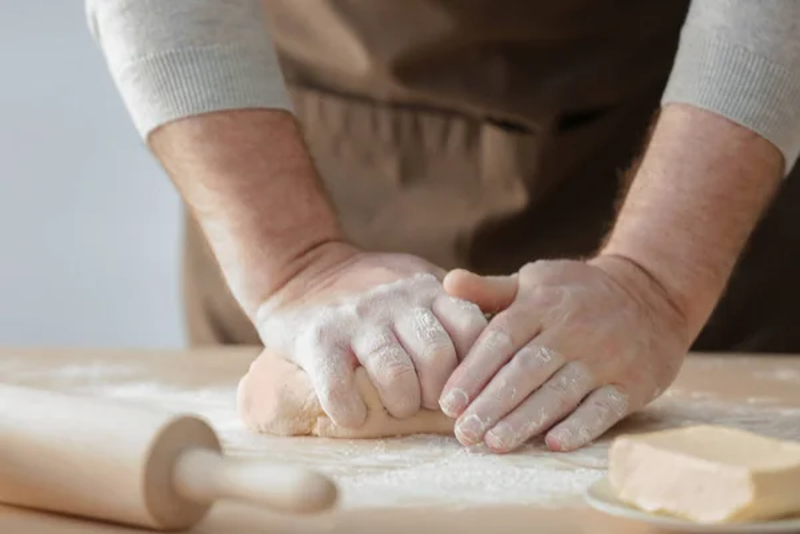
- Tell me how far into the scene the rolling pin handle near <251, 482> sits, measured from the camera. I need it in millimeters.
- Roughly 1147 millimeters.
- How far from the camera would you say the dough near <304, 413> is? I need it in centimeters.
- 150.9 centimeters, roughly.
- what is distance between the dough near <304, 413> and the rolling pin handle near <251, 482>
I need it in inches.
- Roughly 14.3 inches.
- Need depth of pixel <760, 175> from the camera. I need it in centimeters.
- Roughly 169.5 centimeters from the viewpoint.
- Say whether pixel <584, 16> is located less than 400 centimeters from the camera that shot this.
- yes
